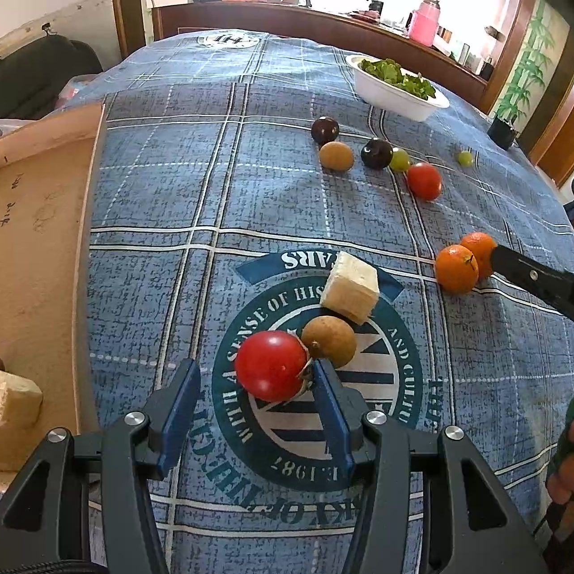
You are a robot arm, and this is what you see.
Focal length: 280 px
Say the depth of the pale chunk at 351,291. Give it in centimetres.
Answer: 13.0
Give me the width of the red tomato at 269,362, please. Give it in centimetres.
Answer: 2.8
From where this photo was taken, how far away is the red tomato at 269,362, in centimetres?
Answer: 11.2
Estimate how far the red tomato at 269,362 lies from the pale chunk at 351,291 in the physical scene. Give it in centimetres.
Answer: 5.4
